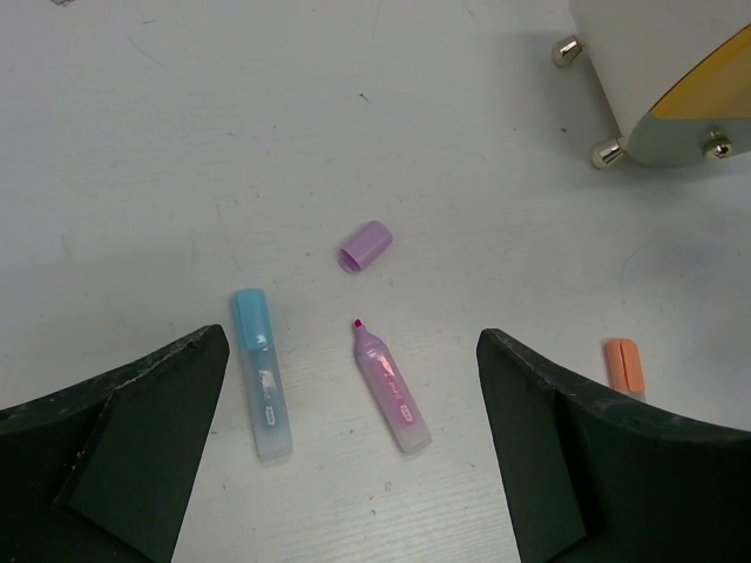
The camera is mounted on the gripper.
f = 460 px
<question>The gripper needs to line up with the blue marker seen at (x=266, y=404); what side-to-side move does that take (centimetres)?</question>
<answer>Roughly 6.3 cm to the left for the blue marker seen at (x=266, y=404).</answer>
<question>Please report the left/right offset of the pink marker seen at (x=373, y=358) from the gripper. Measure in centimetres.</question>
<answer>Just about 1.0 cm to the right.</answer>
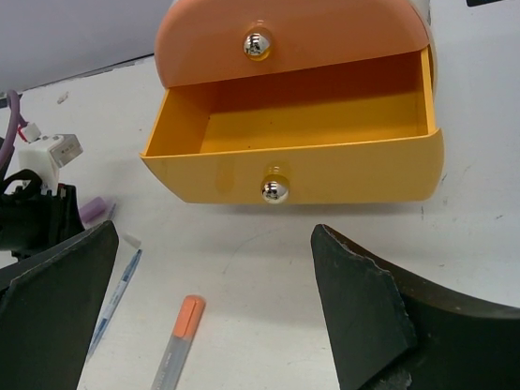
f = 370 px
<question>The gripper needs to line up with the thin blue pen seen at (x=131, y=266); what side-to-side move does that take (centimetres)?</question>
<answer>Roughly 12.0 cm to the left for the thin blue pen seen at (x=131, y=266).</answer>
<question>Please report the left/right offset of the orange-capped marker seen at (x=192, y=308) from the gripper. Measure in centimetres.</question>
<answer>Just about 3.3 cm to the left.</answer>
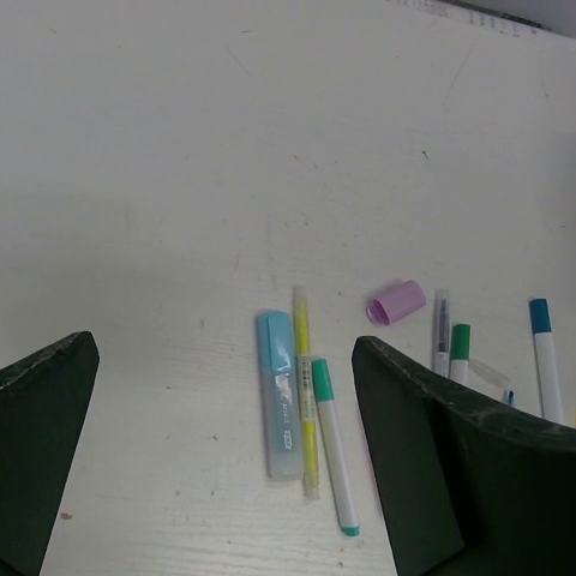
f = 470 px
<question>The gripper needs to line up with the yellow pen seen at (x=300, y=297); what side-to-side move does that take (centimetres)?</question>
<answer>Roughly 5.1 cm to the right for the yellow pen seen at (x=300, y=297).</answer>
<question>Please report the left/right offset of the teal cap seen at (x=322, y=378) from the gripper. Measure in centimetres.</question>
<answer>Just about 6.5 cm to the right.</answer>
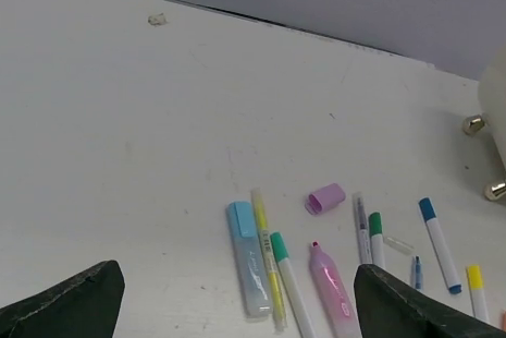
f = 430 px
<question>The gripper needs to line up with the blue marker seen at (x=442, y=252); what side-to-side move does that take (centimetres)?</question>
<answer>Roughly 22.2 cm to the right for the blue marker seen at (x=442, y=252).</answer>
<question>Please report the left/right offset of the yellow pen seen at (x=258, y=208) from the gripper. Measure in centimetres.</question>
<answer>Just about 1.1 cm to the right.</answer>
